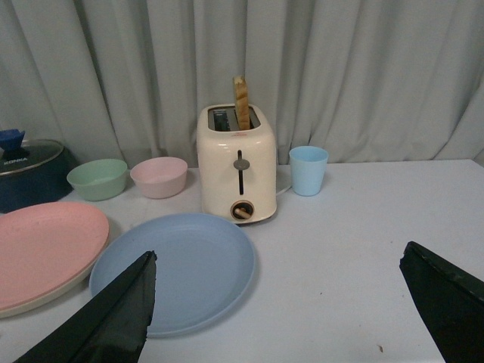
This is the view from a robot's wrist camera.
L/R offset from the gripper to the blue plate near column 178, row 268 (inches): 4.1 to the left
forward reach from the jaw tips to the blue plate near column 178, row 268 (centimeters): 24.8
